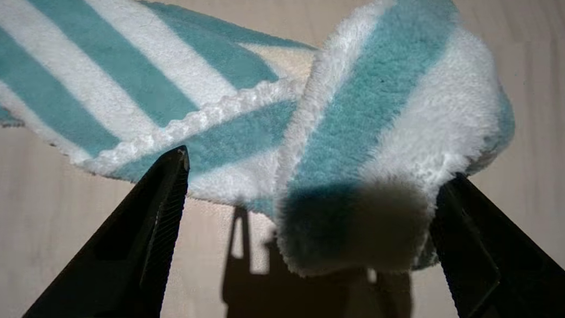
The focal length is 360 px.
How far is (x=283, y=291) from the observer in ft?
0.779

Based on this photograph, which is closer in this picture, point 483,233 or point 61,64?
point 483,233

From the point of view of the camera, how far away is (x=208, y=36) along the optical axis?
23.5 centimetres

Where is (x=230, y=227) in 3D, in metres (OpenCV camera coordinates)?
(-0.037, 0.047, 0.243)

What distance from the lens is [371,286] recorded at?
239mm

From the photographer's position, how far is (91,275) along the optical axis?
7.2 centimetres

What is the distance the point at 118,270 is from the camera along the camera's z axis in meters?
0.073

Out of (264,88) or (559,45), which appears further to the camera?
(559,45)

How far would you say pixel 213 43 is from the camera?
23.4 centimetres

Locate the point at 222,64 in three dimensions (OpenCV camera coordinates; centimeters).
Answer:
(-3.9, -6.2, 23.2)

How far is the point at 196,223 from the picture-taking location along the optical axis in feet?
0.795

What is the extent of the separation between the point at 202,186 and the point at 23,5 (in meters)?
0.177

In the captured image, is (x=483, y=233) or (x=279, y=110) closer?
(x=483, y=233)

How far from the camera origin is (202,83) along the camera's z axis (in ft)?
0.756

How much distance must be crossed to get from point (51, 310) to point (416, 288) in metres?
0.229

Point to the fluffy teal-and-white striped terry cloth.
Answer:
(374, 107)

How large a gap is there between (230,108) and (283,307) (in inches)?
5.41

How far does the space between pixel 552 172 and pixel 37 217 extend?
0.364 metres
